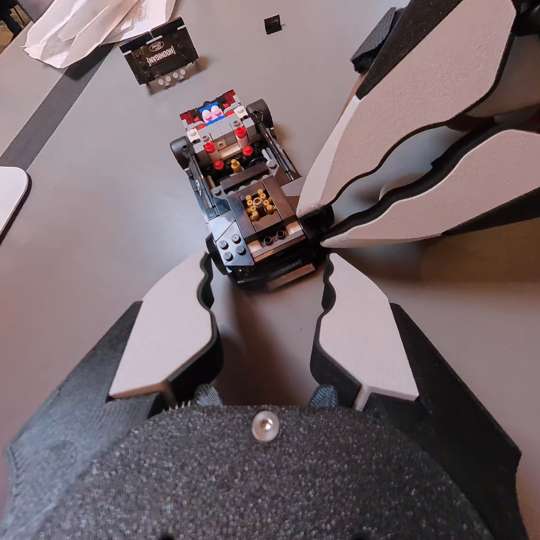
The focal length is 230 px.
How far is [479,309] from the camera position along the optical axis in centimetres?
12.5

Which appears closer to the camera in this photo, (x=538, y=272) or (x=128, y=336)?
(x=128, y=336)

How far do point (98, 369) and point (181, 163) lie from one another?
0.157 m

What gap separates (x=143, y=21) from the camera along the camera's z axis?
265 mm

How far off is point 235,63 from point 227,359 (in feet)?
0.909

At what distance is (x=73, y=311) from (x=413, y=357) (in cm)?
21.1

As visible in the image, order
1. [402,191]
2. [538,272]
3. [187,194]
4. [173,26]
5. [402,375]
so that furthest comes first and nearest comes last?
[173,26], [187,194], [538,272], [402,191], [402,375]

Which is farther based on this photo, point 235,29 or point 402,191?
point 235,29

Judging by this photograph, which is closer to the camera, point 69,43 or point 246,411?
point 246,411

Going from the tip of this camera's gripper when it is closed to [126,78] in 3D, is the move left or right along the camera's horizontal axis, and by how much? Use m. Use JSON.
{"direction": "left", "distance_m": 0.157}

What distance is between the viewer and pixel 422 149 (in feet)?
0.534

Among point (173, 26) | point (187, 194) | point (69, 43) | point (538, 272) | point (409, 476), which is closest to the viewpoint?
point (409, 476)

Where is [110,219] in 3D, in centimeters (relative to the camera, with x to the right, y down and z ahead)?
(-13.3, -4.2, 18.9)

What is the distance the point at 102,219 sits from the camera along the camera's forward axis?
190 mm

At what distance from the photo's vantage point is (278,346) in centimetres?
13.6

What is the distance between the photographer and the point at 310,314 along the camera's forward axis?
0.140 m

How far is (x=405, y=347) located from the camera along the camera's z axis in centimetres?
7.2

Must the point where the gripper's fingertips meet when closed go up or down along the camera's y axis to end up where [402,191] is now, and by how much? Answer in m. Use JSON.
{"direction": "up", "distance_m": 0.026}

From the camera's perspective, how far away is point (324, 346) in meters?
0.072

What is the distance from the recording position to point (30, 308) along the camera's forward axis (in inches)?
6.81

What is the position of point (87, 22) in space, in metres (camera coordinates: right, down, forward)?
(-0.210, -0.285, 0.261)

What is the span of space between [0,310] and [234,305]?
0.619ft

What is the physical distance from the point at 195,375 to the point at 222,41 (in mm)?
327

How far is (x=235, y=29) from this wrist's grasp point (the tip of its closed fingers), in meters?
0.273

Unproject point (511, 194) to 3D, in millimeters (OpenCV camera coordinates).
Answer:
(92, -29, 86)

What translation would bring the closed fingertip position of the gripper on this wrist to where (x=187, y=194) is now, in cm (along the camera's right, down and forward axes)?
(-6.6, -5.2, 4.1)

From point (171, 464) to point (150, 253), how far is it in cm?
15.6
